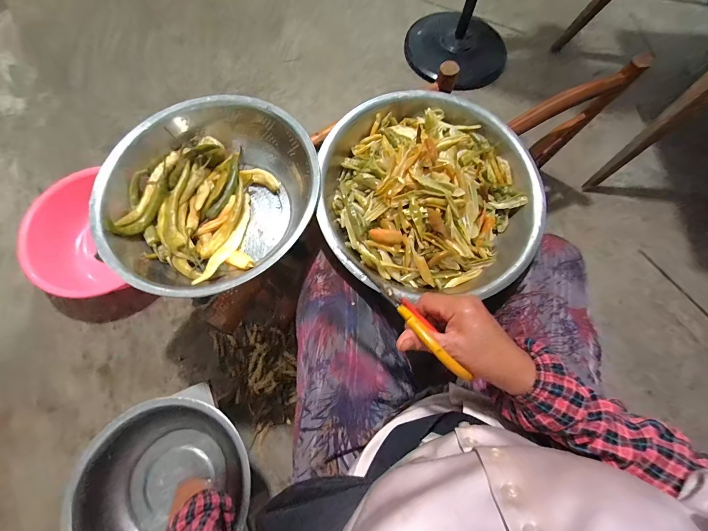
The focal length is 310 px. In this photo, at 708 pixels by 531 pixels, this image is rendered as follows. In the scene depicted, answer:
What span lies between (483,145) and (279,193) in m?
0.362

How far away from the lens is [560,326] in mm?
450

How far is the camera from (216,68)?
4.003ft

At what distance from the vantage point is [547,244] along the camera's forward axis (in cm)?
50.2

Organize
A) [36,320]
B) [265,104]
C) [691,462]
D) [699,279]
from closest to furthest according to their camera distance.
[691,462]
[265,104]
[36,320]
[699,279]

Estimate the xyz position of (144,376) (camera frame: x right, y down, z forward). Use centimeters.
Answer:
(-54.4, 28.8, 81.5)

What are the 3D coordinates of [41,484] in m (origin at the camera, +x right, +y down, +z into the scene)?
(-0.729, 0.512, 0.733)

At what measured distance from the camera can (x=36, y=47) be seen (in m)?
1.231

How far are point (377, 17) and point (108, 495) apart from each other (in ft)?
5.734

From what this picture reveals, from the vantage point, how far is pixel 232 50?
1318mm

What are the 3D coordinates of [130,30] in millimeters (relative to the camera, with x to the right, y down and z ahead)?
(-947, -996, 1328)

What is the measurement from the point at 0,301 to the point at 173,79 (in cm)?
90.8

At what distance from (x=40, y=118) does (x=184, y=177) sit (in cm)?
104.4

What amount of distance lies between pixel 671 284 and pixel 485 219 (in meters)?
0.945

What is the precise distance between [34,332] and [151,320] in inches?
12.30

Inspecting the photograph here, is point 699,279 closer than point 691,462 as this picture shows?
No

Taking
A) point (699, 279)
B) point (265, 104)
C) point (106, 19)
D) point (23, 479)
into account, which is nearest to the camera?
point (265, 104)

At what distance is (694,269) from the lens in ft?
3.344

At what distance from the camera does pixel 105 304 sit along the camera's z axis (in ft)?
2.809

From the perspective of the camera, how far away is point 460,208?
477 mm

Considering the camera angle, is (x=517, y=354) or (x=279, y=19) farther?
(x=279, y=19)

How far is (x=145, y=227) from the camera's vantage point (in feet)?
1.697

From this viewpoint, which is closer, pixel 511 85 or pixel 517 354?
pixel 517 354
